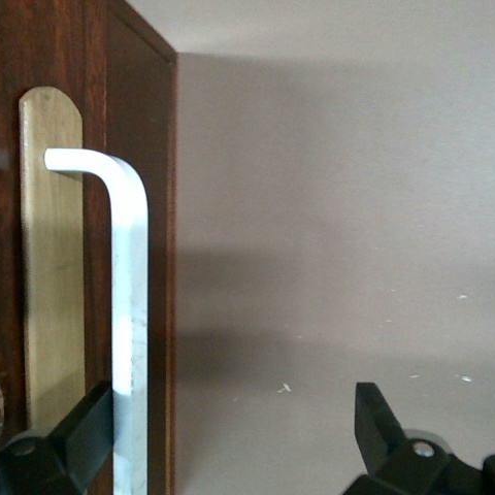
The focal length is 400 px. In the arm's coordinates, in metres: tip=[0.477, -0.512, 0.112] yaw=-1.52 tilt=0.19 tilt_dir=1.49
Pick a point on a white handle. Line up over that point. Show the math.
White handle: pixel (121, 179)
Going straight down, the gripper lands at: (280, 328)
Offset right in the picture ≈ -0.028 m
Offset up in the picture ≈ 0.089 m
Picture right, in the arm's axes = (cos(yaw), sin(yaw)) = (cos(-1.52), sin(-1.52)) = (0.051, -0.999)
Picture up, in the arm's axes = (-sin(yaw), cos(yaw)) = (0.999, 0.051)
Move = offset right * picture right + offset up * picture up = -0.028 * (0.051, -0.999) + 0.089 * (0.999, 0.051) = (0.087, 0.033) m
Target = tip + move = (0.477, -0.512) + (0.087, 0.033) = (0.564, -0.479) m
Distance to move = sqrt(0.087^2 + 0.033^2) = 0.093 m
Already lined up (within 0.02 m)? 0.093 >= 0.02, so no
